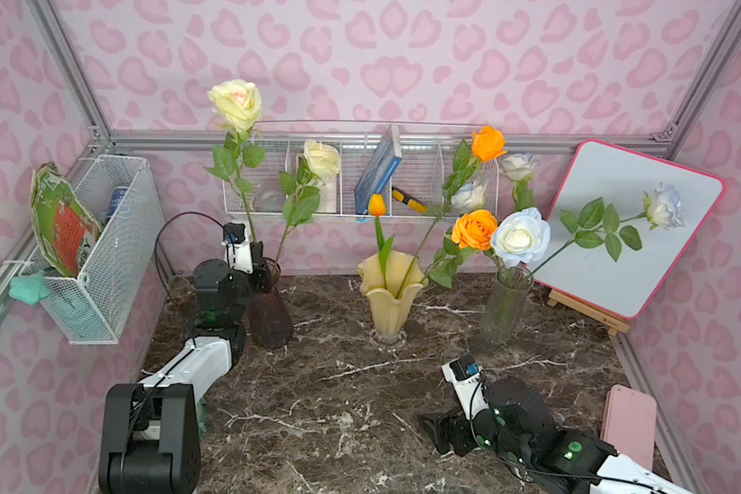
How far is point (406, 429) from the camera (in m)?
0.94
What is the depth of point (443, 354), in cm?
107.3
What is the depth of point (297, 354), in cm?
107.4
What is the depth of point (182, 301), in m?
1.18
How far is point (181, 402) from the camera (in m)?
0.50
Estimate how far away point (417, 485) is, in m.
0.87
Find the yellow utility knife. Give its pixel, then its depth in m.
(402, 195), 0.999 m
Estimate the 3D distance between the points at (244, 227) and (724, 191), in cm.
90.1
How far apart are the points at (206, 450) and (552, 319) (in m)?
0.86
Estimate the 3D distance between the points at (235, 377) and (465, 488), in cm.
54.5
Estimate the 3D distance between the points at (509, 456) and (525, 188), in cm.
54.4
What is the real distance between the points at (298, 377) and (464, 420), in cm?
45.3
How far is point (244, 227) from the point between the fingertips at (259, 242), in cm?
12.0
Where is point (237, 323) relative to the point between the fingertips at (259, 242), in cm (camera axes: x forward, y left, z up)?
-15.4, 0.0, -15.7
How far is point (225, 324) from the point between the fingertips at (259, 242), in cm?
22.0
